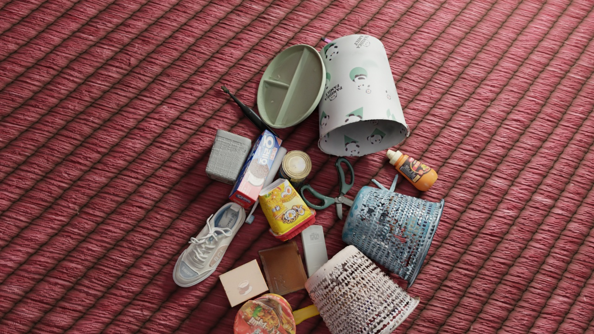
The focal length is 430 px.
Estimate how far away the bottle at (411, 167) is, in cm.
115.7
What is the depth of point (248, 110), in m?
1.141
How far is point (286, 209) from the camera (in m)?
0.987
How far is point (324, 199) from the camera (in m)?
1.115
